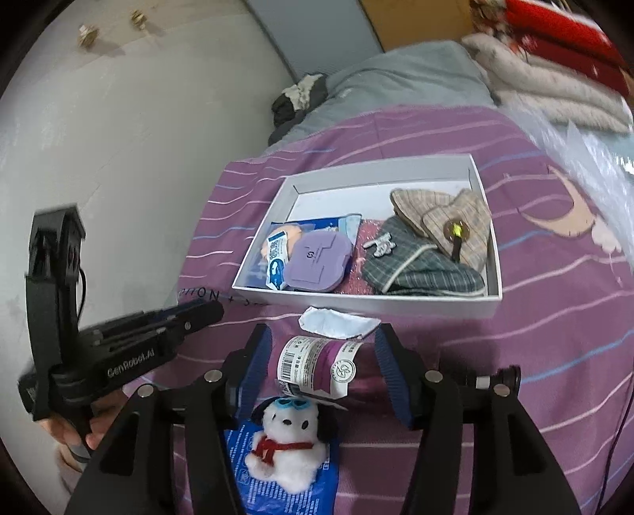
Q: Can you see the box? Write 1 for yes and 0 for no.
A: 1
Q: Relative to the camera, is the spot at (354, 352) nearer than the spot at (171, 117)? Write 1 for yes and 0 for no.
A: 1
Q: How far do you reckon the spot at (527, 241) is from the beige checked hat at pixel (454, 219) in inches? A rough figure will do.
A: 3 inches
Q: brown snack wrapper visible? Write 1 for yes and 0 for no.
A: 0
Q: In this photo, does the spot at (397, 258) lie less than 10 inches from the point the shot was taken from? Write 1 for yes and 0 for no.
A: 1
